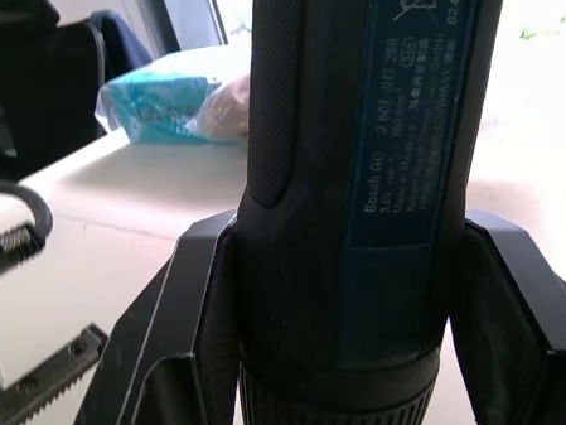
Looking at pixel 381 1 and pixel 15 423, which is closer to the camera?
pixel 381 1

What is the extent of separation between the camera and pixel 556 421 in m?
0.060

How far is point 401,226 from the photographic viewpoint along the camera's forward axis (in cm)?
6.9

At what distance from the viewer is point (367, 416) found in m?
0.080

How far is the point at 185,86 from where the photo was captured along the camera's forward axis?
2.023 feet

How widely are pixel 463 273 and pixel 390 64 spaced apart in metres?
0.036

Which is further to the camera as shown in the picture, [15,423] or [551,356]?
[15,423]

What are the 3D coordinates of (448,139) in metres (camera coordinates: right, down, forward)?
(0.022, -0.010, 0.065)

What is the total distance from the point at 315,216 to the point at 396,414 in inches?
1.51

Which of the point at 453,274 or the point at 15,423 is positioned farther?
the point at 15,423

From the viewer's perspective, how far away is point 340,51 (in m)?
0.060

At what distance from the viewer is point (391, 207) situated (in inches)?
2.65

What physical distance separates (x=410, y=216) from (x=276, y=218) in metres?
0.019

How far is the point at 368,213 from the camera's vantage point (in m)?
0.068

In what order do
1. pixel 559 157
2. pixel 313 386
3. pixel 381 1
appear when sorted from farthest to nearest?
1. pixel 559 157
2. pixel 313 386
3. pixel 381 1

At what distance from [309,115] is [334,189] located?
0.41 inches

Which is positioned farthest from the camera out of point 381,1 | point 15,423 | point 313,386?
point 15,423

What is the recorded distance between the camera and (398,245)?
70 millimetres

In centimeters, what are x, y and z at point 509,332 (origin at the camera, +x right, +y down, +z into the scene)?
(3.0, 1.6, 6.4)

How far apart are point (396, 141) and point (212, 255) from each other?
3.2cm

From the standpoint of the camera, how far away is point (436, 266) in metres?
0.073

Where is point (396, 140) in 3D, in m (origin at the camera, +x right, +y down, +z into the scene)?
(0.015, -0.009, 0.064)

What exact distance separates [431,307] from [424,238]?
0.042ft
